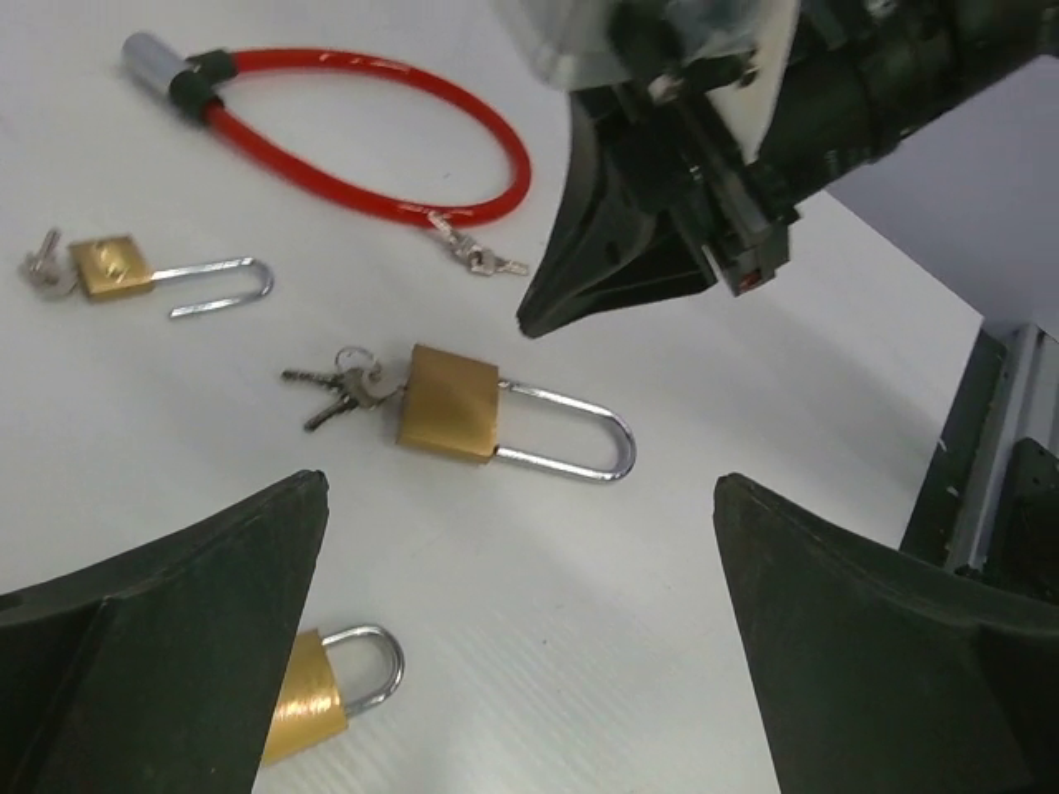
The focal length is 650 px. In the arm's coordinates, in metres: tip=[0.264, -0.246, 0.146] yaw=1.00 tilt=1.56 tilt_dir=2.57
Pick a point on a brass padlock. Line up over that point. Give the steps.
Brass padlock: at (310, 715)
Spot straight below the gripper: (397, 657)
Gap right in the image ~ -0.028 m
Gap up in the image ~ -0.025 m
Image right, in the arm's axes = (cos(yaw), sin(yaw)) = (cos(1.00), sin(1.00)) = (0.540, 0.841)
Image up, in the arm's axes = (-sin(yaw), cos(yaw)) = (-0.841, 0.540)
Move = gap right * image right + gap up * image up = -0.028 * (0.540, 0.841) + (-0.025) * (-0.841, 0.540) = (0.006, -0.037) m
New position = tip + move = (0.264, -0.246) + (0.006, -0.037) = (0.270, -0.283) m
Distance to move = sqrt(0.006**2 + (-0.037)**2) = 0.037 m
Lined up before moving (within 0.02 m)? 0.037 >= 0.02, so no
